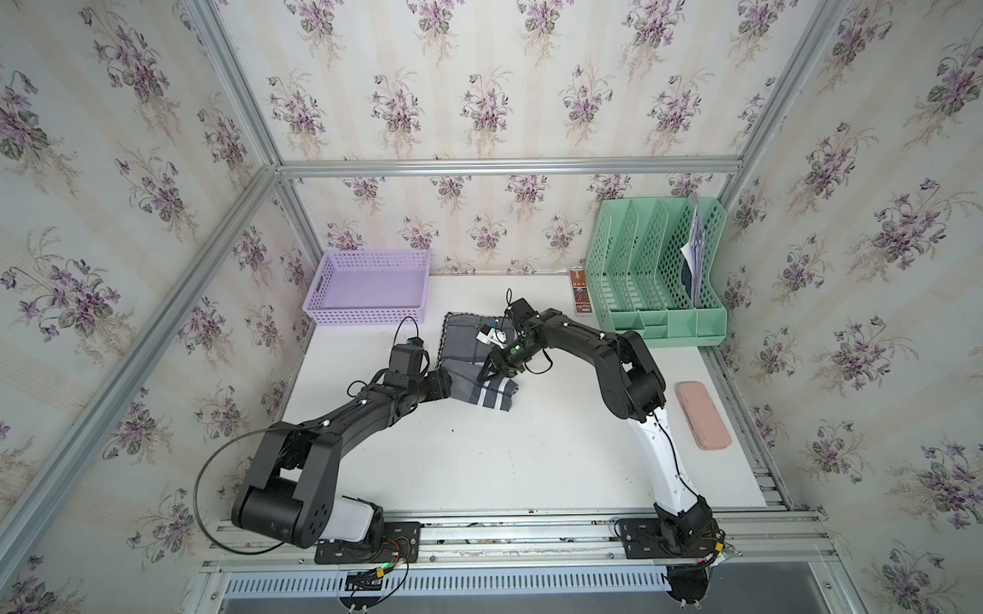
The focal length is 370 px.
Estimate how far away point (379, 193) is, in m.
1.049
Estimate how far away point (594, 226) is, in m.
1.122
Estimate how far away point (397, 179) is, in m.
1.021
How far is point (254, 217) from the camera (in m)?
0.847
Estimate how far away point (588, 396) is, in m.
0.968
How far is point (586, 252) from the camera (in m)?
1.205
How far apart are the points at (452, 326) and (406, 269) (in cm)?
28.5
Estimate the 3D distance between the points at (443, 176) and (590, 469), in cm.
82.9
